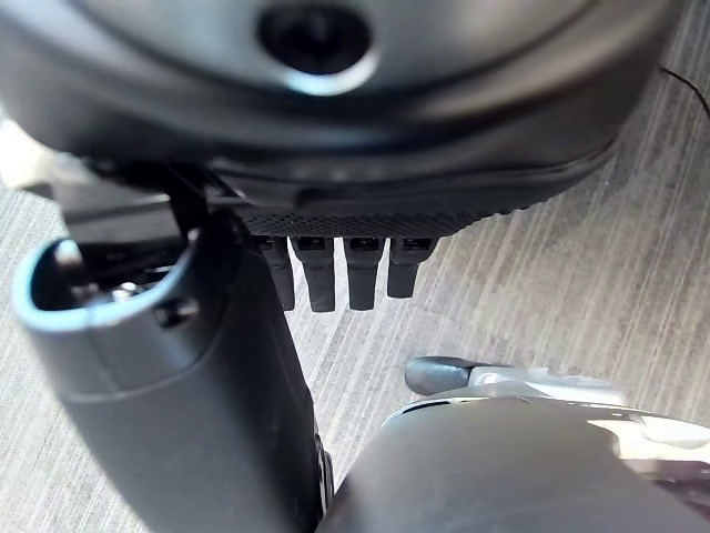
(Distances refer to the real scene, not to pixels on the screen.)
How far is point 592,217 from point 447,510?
0.665 meters

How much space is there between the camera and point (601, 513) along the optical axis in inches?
3.92

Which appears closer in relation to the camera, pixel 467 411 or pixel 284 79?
pixel 284 79

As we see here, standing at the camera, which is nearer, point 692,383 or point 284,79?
point 284,79

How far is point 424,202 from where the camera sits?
70 mm

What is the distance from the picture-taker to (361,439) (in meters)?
0.588

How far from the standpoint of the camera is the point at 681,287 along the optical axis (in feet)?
1.833

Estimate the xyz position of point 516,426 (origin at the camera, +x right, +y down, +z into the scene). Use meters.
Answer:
(0.061, 0.056, 0.127)

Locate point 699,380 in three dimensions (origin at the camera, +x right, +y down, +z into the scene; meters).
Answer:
(0.555, 0.164, 0.532)

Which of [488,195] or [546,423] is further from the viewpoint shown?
[546,423]

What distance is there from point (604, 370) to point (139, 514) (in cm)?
68.2

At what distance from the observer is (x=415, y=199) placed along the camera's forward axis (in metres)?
0.067

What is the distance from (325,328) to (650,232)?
1.956 ft

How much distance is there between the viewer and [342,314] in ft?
2.069

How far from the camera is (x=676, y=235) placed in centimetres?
57.3

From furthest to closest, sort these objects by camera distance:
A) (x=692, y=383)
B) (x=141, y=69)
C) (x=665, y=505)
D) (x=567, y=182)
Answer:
(x=692, y=383) > (x=665, y=505) > (x=567, y=182) > (x=141, y=69)

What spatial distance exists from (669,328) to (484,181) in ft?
2.309

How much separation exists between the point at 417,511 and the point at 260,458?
0.156 feet

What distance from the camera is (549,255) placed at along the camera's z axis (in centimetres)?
59.8

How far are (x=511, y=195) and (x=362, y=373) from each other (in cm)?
57.4

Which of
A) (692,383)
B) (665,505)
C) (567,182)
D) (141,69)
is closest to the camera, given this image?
(141,69)

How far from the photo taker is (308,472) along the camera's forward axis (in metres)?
0.076

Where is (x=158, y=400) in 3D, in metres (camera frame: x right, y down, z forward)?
(-0.028, 0.018, 0.048)
